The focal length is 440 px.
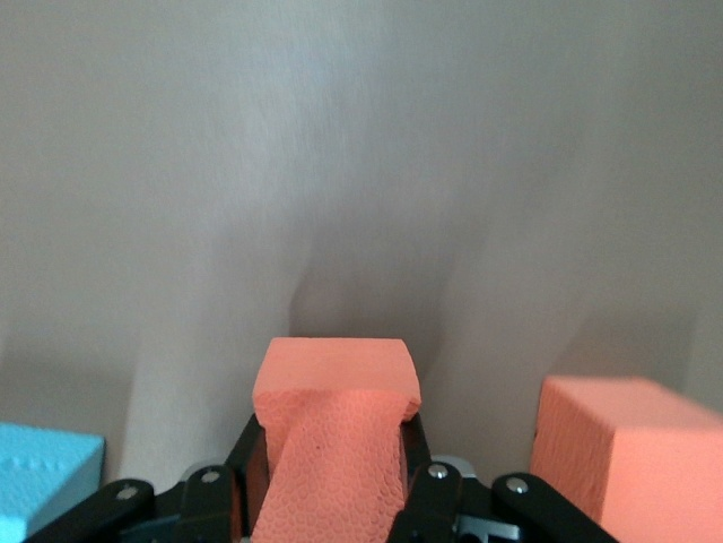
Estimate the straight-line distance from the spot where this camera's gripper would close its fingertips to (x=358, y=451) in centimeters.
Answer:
2.6

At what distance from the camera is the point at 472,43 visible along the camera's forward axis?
0.208 meters

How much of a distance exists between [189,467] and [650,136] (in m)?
0.287

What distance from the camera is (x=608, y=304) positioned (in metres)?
0.234

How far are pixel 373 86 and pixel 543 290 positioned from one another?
134 mm

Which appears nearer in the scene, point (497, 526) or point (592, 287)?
point (497, 526)

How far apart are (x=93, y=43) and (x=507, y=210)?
0.682ft

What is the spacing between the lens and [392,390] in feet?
0.472

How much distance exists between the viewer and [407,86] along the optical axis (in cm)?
20.8

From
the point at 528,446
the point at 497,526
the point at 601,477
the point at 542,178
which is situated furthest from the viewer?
the point at 528,446

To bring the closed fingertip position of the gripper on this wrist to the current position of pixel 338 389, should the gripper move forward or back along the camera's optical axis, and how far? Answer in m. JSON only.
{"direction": "back", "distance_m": 0.020}

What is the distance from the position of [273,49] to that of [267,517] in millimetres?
191

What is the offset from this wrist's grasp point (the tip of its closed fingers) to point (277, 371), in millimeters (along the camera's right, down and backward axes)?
(-20, -25, 7)

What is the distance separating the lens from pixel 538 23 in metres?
0.209

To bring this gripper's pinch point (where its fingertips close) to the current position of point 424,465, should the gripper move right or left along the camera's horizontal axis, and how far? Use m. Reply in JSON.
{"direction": "right", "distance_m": 0.027}

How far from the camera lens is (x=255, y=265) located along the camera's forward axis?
213 millimetres

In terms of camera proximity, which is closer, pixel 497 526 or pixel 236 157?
pixel 497 526

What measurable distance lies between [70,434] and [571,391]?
0.253 meters

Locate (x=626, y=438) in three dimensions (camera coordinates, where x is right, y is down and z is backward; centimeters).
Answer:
(11.3, 7.1, -18.6)

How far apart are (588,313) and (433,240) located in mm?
95

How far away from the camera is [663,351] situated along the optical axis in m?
0.241

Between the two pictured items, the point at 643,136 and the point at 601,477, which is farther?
the point at 643,136

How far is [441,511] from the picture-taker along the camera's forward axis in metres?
0.095

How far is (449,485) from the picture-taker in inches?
4.30

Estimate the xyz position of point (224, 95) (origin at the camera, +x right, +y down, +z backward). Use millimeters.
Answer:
(-65, -82, -201)

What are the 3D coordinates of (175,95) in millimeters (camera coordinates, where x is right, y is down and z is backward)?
(-87, -82, -199)

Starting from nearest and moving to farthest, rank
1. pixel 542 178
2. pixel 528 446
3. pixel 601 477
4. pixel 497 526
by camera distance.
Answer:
pixel 497 526
pixel 601 477
pixel 542 178
pixel 528 446
